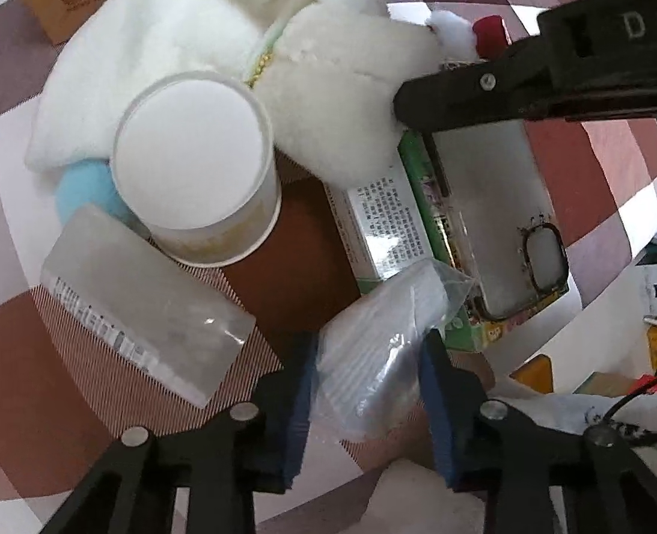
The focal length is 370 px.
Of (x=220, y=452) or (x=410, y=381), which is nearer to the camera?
(x=220, y=452)

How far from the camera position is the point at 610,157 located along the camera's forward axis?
0.906ft

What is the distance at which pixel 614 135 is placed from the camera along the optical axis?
28.0 centimetres

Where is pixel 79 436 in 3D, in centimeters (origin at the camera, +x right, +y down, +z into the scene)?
(-14.7, 10.0, 16.2)

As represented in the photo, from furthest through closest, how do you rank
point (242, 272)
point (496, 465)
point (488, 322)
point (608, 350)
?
point (608, 350) > point (242, 272) > point (488, 322) > point (496, 465)

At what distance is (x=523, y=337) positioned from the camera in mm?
245

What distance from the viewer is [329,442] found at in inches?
7.81

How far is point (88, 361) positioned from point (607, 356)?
5.373 feet

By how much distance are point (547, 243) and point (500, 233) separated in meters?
0.032

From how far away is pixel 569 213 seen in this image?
25.9cm

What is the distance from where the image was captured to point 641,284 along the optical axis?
119.8 cm

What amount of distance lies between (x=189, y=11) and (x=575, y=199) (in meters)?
0.314

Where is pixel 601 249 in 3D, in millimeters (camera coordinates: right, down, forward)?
(248, -11, 271)

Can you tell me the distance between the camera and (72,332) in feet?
0.545

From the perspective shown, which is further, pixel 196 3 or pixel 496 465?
pixel 196 3

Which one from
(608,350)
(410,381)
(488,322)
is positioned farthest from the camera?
(608,350)

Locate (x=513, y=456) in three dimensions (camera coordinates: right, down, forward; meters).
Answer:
(0.036, 0.039, 0.061)

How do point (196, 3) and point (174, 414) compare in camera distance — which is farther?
point (174, 414)

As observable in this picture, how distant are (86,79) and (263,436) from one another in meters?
0.167

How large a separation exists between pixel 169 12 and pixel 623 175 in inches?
16.15

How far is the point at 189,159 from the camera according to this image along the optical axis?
0.325 feet

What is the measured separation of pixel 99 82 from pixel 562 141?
0.335 meters

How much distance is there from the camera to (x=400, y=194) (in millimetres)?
166
